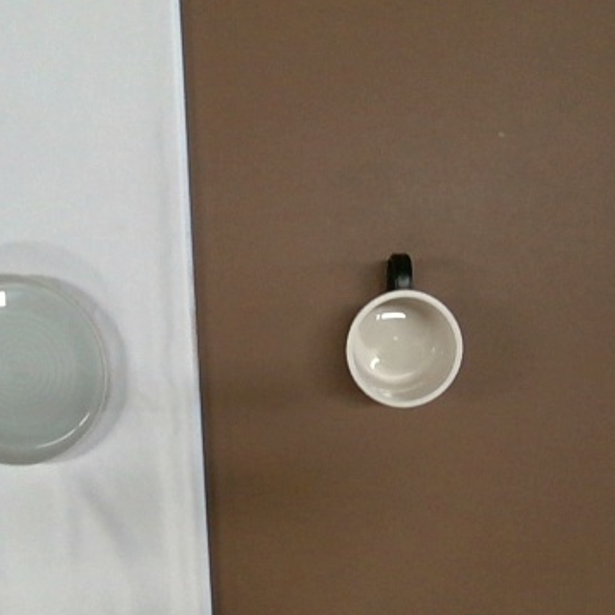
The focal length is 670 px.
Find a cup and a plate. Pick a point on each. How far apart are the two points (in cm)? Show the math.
Cup: at (406, 335), depth ≈ 61.8 cm
Plate: at (12, 380), depth ≈ 63.6 cm
Difference across the image ≈ 37.7 cm
Depth difference = 63.6 − 61.8 = 1.8 cm
Straight-line distance = √(difference across the image² + depth difference²) = √(37.7² + 1.8²) = 37.7 cm
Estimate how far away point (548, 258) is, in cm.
60.8
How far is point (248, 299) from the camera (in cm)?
62.6
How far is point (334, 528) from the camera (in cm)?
65.6
